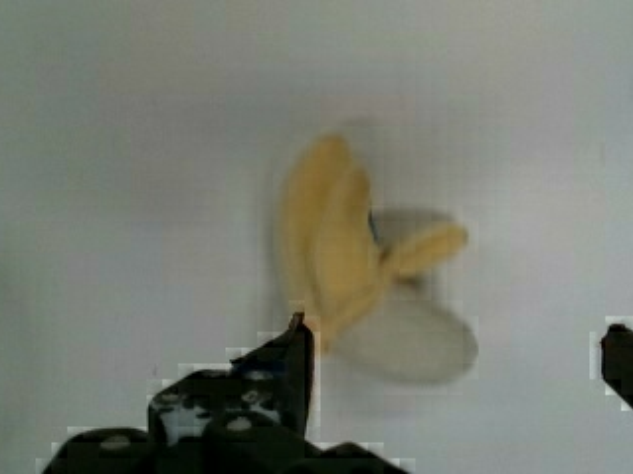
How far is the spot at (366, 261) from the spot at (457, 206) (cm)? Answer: Around 5.0cm, point to point.
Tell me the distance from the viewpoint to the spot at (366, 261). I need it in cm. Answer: 24.9cm from the camera.
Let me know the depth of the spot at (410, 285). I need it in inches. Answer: Depth: 10.2in.
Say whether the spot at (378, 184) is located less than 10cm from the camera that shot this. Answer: no
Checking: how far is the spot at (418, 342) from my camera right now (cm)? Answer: Approximately 25.4cm.
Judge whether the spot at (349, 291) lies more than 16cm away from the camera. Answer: yes
